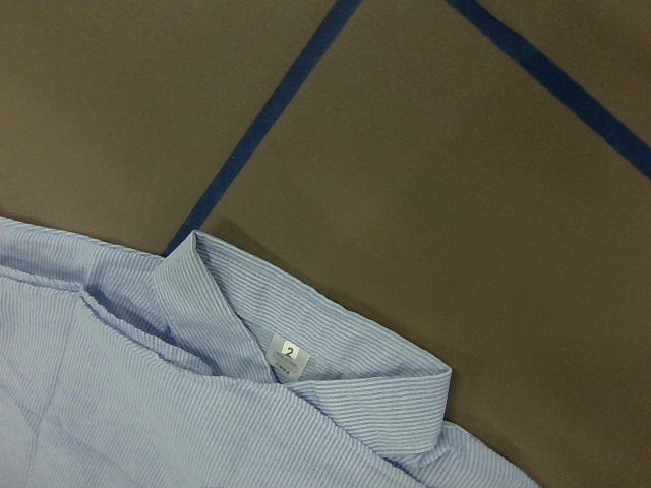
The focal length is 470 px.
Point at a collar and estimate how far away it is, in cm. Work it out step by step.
Position in the image: (225, 300)
Edges: (154, 275), (442, 419)
Span in the image = √((442 − 154)² + (419 − 275)²) = 322 px
Actual span ≈ 18.7 cm
Depth = focal length × actual span ÷ span in the image = 470 × 18.7 ÷ 322 = 27.3 cm
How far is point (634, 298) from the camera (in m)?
0.222
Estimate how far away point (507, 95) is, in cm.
21.7
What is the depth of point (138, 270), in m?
0.294
